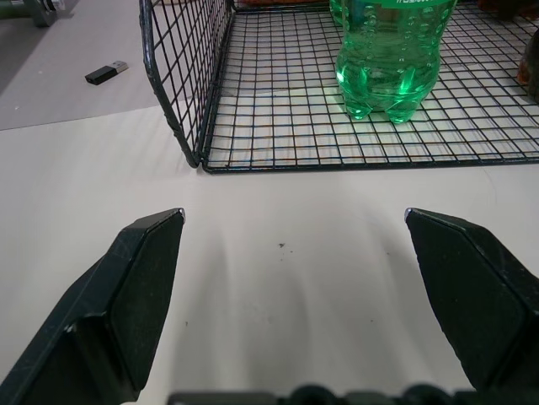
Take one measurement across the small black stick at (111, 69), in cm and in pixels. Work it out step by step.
Actual size ≈ 3.7 cm
Edge pixels: (87, 82), (126, 63)
Size in pixels = √((126 - 87)² + (82 - 63)²) = 43 px
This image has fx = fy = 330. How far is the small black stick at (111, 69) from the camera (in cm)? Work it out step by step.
Distance from the camera = focal length × actual size / size in pixels = 330 × 3.7 / 43 = 28.4 cm
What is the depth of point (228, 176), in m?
0.194
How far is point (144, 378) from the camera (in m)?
0.072
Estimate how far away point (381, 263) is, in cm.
14.8
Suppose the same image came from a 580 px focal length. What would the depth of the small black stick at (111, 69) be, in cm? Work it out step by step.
Distance from the camera = focal length × actual size / size in pixels = 580 × 3.7 / 43 = 49.9 cm
